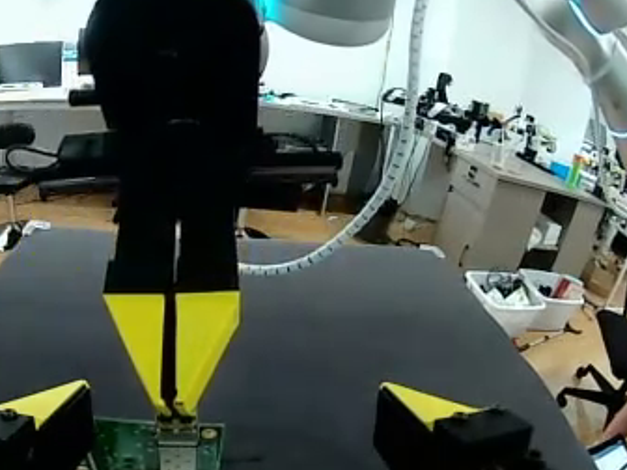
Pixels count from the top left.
> Work out how far the green circuit board at 125,457 is from the camera's viewpoint. Give it in m. Format: JSON
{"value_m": 0.13}
> Taking 4 m as the threshold, is the spot at pixel 28,19 beyond it from the camera? Format: JSON
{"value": false}
> How far apart, point to point, are the green circuit board at 125,457 and the spot at pixel 28,19, in m? Format: JSON
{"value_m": 3.28}
> If I'm looking through this camera, how far away is the spot at pixel 532,202, in m? Format: JSON
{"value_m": 1.83}
